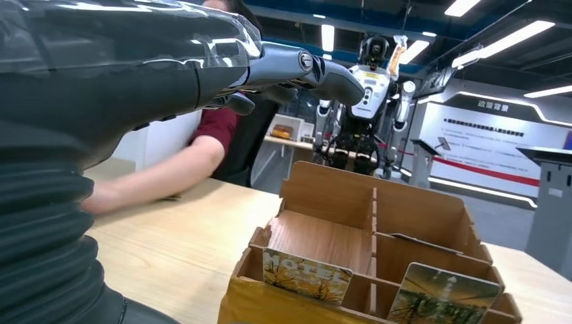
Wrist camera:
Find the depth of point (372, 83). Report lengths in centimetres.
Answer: 195 cm
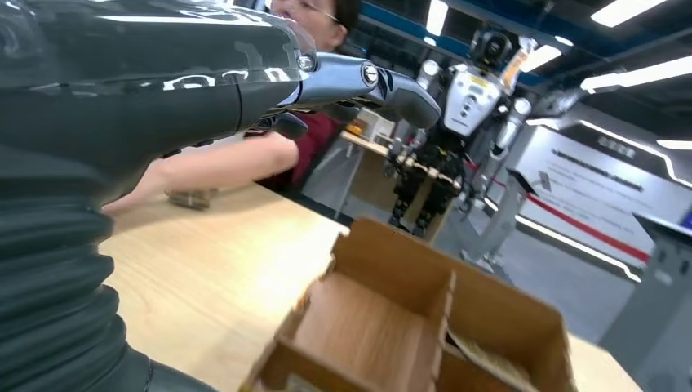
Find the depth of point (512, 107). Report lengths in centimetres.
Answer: 191 cm
